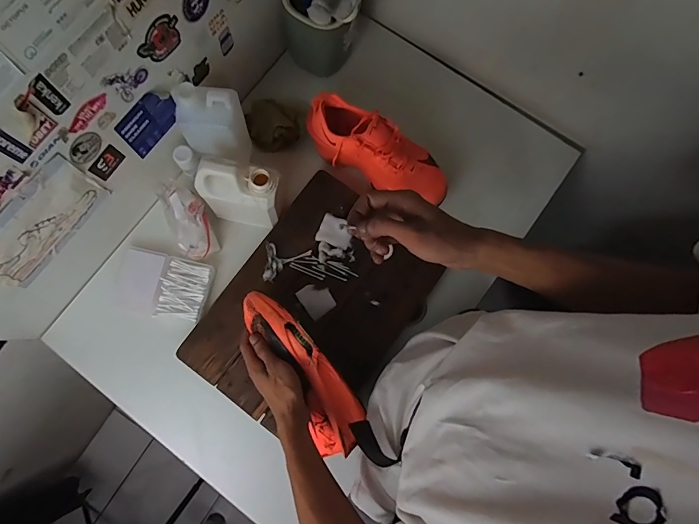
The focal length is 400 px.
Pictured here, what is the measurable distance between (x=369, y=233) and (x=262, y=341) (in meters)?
0.253

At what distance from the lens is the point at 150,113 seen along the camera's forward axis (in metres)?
0.561

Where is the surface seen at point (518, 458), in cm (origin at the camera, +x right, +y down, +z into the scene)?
(11.2, 13.3, 28.3)

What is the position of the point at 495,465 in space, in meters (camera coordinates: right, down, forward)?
(0.101, 0.144, 0.294)

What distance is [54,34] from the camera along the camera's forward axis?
1.209 ft

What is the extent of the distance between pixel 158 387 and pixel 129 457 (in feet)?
2.473

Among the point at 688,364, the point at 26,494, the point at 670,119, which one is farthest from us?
the point at 26,494

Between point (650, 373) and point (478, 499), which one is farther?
point (478, 499)

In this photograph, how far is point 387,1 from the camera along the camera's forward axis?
77.0 centimetres

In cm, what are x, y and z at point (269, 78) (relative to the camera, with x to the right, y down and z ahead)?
(-15.7, -35.2, 74.9)

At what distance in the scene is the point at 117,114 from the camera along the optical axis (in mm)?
505

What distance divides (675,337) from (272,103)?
0.683 meters

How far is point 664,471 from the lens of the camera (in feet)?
0.686

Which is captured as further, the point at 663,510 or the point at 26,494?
the point at 26,494

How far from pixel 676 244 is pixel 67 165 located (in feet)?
3.416

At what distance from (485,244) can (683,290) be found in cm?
17.0

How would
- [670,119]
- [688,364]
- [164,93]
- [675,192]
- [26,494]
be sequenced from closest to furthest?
[688,364] → [164,93] → [670,119] → [675,192] → [26,494]

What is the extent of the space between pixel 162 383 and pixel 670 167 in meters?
0.976

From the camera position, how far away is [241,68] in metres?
0.674

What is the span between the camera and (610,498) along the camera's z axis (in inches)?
8.70

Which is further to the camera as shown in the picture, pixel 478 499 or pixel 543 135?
pixel 543 135

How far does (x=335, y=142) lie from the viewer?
0.686 metres

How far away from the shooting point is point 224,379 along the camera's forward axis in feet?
2.111
